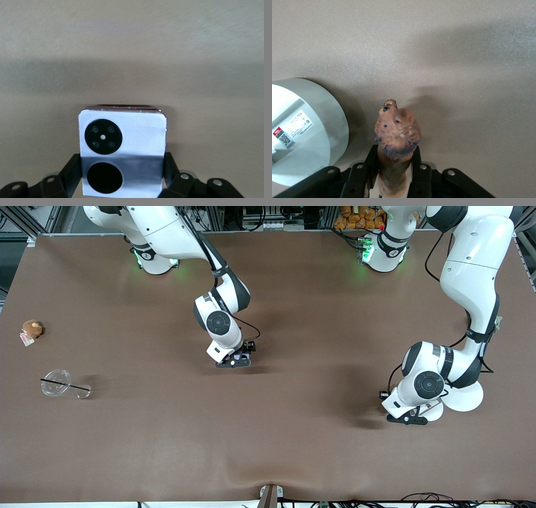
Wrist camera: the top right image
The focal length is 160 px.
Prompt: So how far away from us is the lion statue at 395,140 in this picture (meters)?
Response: 0.10 meters.

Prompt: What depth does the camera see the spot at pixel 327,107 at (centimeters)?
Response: 16 centimeters.

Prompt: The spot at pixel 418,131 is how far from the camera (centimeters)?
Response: 10 centimeters.

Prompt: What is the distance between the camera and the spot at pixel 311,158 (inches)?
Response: 6 inches.

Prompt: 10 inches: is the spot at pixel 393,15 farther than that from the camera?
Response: No.

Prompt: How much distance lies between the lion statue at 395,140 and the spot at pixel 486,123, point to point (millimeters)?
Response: 106 millimeters.

